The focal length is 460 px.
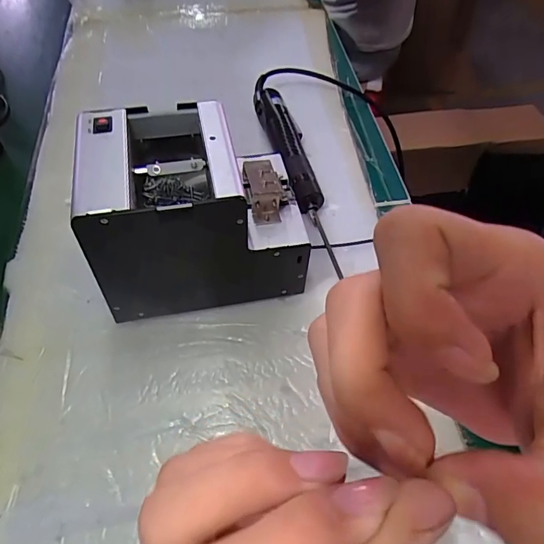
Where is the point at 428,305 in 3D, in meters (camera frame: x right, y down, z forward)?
(0.035, 0.008, 0.103)

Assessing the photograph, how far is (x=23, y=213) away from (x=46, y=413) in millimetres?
249

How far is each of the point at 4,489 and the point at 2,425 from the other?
0.169 feet

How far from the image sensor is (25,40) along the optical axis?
2.549 ft

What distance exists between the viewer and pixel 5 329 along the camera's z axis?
423 mm

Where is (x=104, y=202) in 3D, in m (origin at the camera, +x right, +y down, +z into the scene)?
(-0.118, -0.049, 0.321)

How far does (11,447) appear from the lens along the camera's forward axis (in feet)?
1.184

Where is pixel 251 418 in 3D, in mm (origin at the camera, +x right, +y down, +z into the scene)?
(-17, 120, 375)

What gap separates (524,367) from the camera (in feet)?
0.414

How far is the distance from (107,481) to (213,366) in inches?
4.71

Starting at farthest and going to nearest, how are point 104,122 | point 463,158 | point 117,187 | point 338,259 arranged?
point 463,158, point 338,259, point 104,122, point 117,187

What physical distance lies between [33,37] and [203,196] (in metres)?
0.569

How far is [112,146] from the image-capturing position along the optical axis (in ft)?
1.172

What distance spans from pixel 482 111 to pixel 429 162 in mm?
232

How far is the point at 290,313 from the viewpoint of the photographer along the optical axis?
1.436 feet

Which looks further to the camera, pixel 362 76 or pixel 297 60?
pixel 362 76

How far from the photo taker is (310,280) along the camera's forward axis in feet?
1.513

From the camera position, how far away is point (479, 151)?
42.17 inches

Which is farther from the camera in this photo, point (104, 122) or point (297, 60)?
point (297, 60)

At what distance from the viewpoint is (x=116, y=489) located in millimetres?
344

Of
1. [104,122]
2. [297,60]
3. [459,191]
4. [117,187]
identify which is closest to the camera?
[117,187]

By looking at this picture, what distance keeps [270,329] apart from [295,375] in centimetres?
5.1

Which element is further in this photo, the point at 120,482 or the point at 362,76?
the point at 362,76
